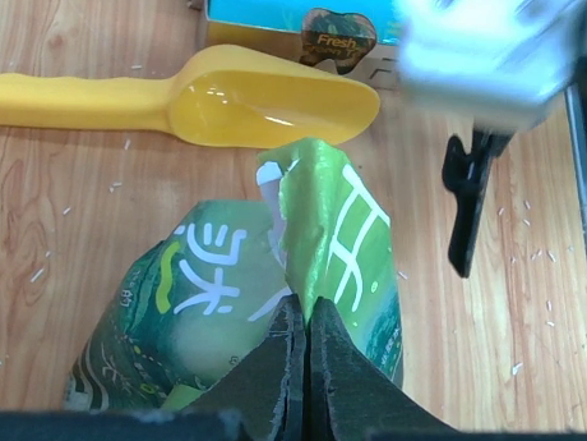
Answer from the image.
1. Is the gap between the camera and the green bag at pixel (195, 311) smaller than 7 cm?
no
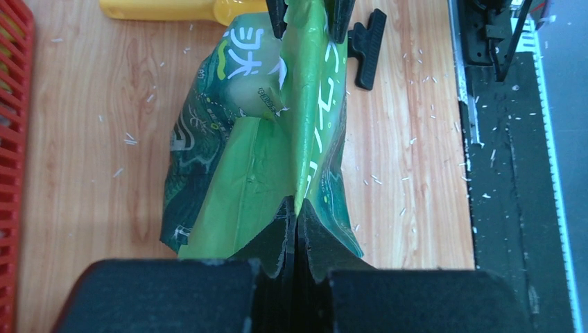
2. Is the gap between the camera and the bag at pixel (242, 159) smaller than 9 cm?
no
